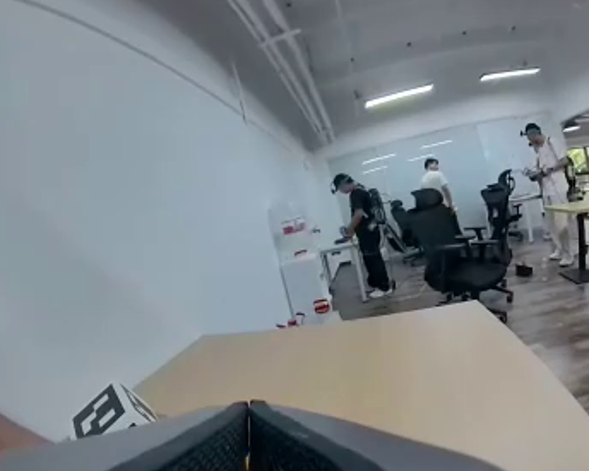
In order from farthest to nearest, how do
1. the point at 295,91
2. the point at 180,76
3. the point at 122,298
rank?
the point at 295,91
the point at 180,76
the point at 122,298

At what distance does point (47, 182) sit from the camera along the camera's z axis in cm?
50.5

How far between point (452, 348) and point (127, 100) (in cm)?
134.1

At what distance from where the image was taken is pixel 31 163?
46.8 cm

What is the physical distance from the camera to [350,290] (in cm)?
358.9

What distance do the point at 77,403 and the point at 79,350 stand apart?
0.138 meters

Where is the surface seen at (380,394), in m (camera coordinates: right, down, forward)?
(0.171, 0.291, 0.426)

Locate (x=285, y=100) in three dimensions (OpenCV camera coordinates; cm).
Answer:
(-10.3, -210.7, 388.2)

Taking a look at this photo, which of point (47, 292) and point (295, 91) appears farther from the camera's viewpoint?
point (295, 91)

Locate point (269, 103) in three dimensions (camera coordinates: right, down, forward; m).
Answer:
(-0.267, -1.616, 3.039)

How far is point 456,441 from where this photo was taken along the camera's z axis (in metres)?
0.275

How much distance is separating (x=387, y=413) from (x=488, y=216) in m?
4.996

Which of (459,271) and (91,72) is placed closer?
(91,72)

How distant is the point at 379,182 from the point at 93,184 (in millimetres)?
4710

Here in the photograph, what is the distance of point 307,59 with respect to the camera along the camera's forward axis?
3667 millimetres

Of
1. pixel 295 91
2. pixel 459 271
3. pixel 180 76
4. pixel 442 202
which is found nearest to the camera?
pixel 180 76

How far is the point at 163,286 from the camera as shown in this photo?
83.5 cm

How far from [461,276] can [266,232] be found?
149.0 centimetres

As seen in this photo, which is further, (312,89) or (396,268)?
(396,268)

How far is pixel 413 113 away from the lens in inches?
177.12

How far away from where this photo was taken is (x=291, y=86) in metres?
2.797

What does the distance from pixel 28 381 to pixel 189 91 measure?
154.2 centimetres

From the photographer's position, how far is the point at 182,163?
113.3cm
